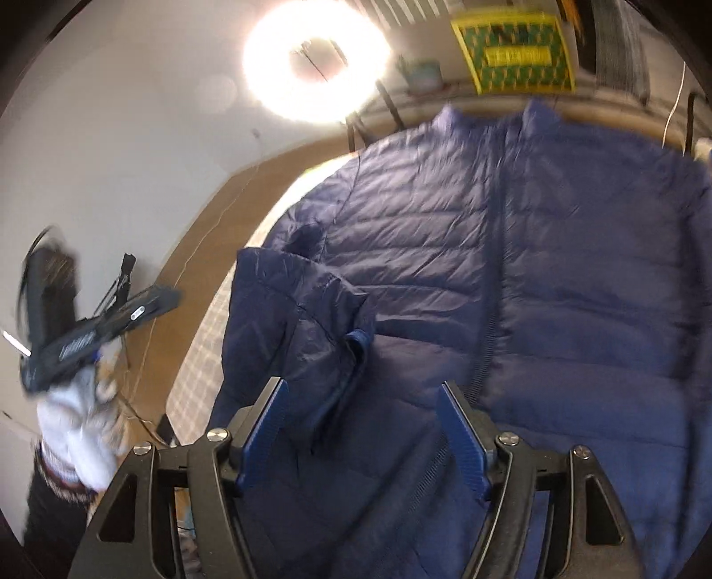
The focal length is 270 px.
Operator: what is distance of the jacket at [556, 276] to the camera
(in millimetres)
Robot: 169 millimetres.
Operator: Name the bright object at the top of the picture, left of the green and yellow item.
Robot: It is a glowing ring-shaped light.
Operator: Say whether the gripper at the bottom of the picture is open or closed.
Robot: The gripper is open.
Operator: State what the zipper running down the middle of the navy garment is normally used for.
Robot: Fastening and opening the garment
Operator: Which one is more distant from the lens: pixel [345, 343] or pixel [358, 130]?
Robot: Pixel [358, 130].
